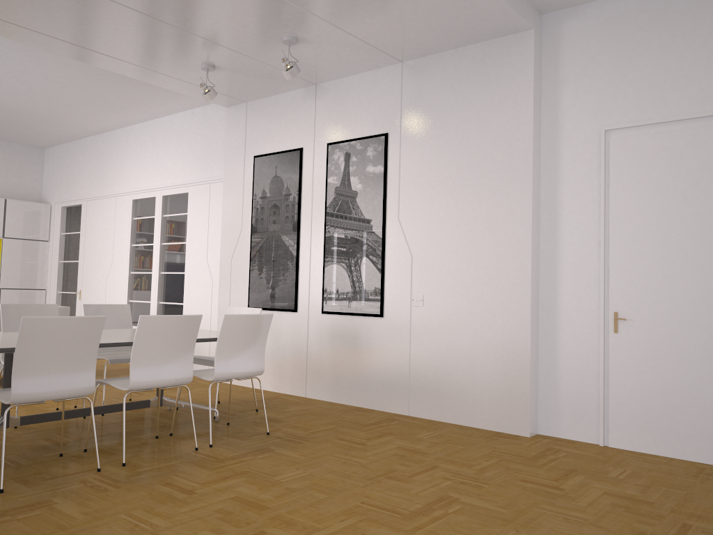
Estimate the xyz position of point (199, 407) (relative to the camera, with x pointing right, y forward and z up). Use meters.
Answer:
(-1.30, 5.12, -1.27)

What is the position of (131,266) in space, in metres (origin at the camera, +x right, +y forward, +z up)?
(-3.30, 9.06, -0.17)

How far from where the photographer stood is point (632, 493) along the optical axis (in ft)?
11.6

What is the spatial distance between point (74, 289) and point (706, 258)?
388 inches

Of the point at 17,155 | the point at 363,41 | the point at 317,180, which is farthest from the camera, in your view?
the point at 17,155

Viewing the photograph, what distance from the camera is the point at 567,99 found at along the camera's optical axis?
16.6 feet

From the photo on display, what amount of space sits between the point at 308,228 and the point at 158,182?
321 centimetres

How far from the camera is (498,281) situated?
515cm

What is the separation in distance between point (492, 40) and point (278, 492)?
4040 millimetres

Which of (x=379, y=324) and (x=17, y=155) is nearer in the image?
(x=379, y=324)

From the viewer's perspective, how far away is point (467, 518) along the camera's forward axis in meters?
3.07

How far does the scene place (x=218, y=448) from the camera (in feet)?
14.0

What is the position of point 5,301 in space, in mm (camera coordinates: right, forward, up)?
(-5741, 10089, -763)

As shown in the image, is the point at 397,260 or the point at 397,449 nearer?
the point at 397,449

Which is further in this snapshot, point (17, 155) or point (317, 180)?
point (17, 155)

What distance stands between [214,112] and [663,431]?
20.4ft

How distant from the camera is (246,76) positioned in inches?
254

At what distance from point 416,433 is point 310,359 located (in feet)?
5.96

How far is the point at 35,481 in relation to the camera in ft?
11.4

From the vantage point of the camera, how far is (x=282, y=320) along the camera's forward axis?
6.73 metres

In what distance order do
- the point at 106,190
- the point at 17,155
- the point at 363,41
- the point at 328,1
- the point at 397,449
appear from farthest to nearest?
the point at 17,155 → the point at 106,190 → the point at 363,41 → the point at 328,1 → the point at 397,449

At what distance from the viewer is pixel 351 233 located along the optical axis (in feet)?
20.2

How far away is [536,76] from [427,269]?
1.89 meters
